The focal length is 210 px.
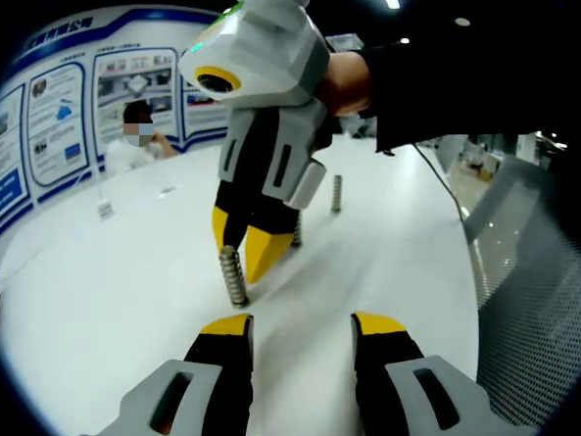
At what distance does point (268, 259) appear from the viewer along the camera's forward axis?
0.14 meters

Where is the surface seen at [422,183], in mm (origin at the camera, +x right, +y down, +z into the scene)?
(358, -94, 478)

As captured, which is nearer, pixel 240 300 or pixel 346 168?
pixel 240 300

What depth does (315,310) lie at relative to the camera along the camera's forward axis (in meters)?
0.16

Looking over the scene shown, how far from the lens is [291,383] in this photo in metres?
0.10

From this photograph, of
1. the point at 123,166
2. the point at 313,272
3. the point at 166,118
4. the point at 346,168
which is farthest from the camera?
the point at 166,118

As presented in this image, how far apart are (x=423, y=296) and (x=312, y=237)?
15.2 centimetres

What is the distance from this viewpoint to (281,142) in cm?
12.1

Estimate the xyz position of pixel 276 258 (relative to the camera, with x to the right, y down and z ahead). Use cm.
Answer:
(-0.9, 2.8, 14.1)

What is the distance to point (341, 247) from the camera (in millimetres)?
241

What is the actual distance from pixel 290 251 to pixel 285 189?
12.9cm

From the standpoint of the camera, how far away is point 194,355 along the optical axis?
0.217 ft

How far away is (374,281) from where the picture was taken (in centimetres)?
18.8

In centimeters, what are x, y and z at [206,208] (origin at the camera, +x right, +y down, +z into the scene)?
(-14.9, -1.7, 34.6)

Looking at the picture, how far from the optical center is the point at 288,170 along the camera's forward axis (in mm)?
119

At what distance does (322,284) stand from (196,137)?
2378 mm

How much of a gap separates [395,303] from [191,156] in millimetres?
983

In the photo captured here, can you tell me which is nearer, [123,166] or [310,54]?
[310,54]

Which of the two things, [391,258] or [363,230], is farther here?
[363,230]

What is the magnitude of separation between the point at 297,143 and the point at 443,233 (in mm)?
278

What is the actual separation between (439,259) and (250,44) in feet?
0.91

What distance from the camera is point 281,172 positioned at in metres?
0.12

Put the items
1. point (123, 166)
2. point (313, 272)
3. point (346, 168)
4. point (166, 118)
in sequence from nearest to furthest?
1. point (313, 272)
2. point (346, 168)
3. point (123, 166)
4. point (166, 118)
